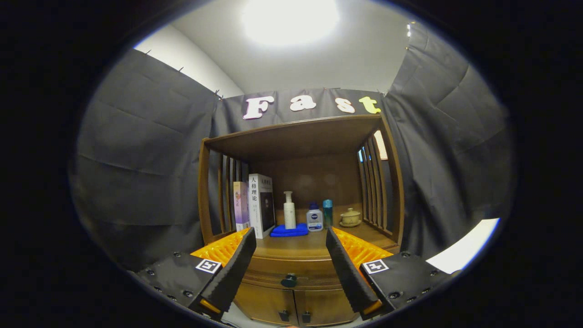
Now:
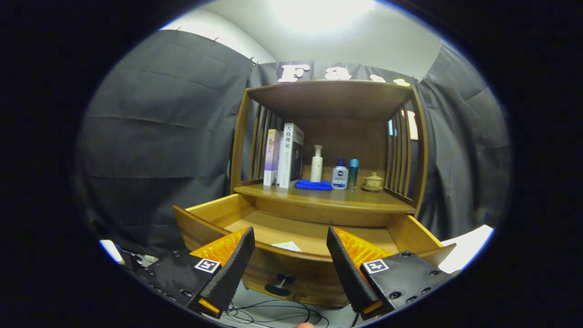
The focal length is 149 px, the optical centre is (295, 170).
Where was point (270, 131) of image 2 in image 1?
[235, 183]
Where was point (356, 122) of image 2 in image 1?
[324, 157]
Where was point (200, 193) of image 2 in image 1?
[180, 240]
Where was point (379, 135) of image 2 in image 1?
[350, 166]
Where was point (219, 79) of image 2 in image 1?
[185, 118]
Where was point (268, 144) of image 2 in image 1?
[235, 197]
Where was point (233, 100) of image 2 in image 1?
[199, 142]
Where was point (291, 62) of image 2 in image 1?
[256, 94]
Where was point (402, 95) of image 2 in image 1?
[370, 125]
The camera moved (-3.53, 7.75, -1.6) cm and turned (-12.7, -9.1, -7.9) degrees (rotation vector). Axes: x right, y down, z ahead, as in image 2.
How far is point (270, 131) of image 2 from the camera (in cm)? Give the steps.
In image 1: (235, 183)
Lens distortion: too large to triangulate
Depth by eye ≈ 54.2 cm
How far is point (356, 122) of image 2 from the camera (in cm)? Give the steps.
In image 1: (324, 157)
Lens distortion: too large to triangulate
Depth by eye ≈ 64.3 cm
